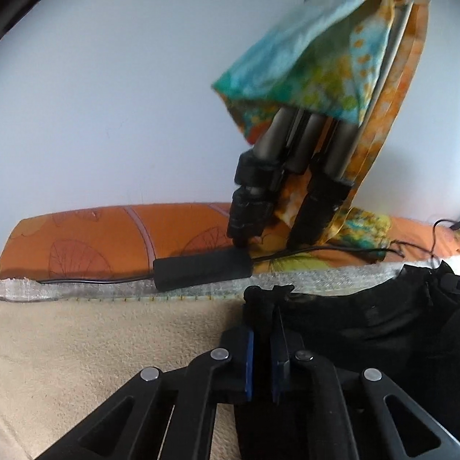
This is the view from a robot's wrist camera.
<question>Please report the distance between the lens and the black garment.
Options: 28.9 cm | 57.2 cm | 7.4 cm | 14.6 cm</question>
<answer>14.6 cm</answer>
<question>how long is the black power adapter
Options: 7.1 cm | 1.6 cm | 3.4 cm | 14.7 cm</question>
<answer>7.1 cm</answer>
<question>At what distance from the camera does the black power adapter appear?
Options: 7.0 cm | 32.8 cm | 15.2 cm</question>
<answer>15.2 cm</answer>
<question>Kindly provide the distance between the black garment at (381, 327) and the black power adapter at (202, 268).
Options: 27.2 cm | 14.2 cm</question>
<answer>14.2 cm</answer>
